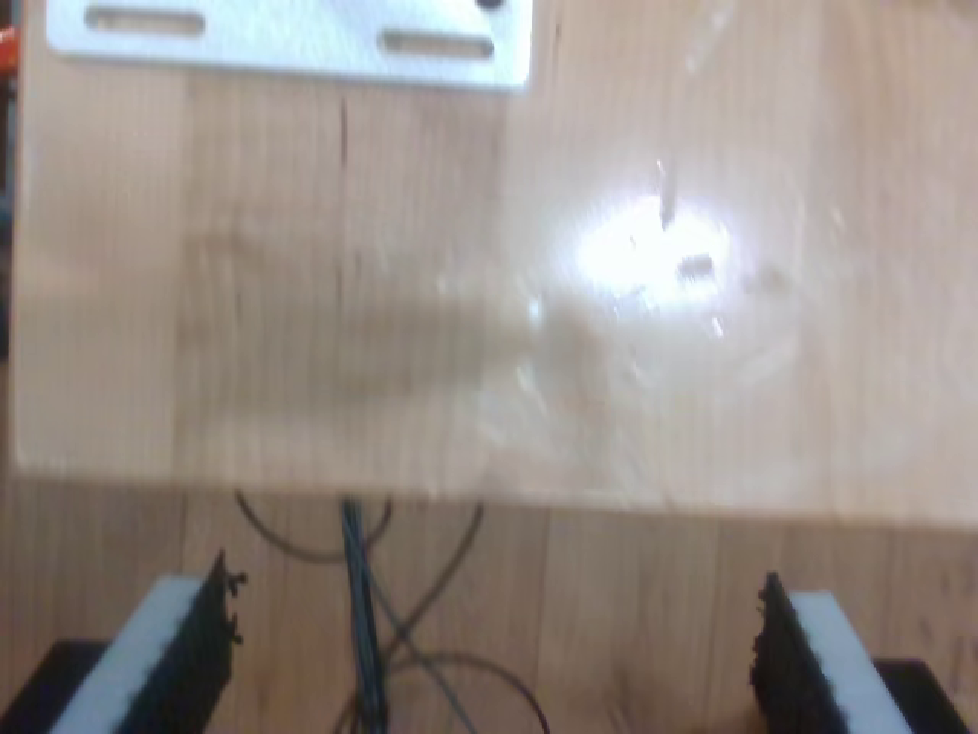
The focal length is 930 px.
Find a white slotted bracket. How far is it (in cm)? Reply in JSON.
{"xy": [291, 38], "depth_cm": 26.2}
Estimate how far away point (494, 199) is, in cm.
27.3
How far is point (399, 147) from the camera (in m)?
0.271
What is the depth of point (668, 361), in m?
0.281
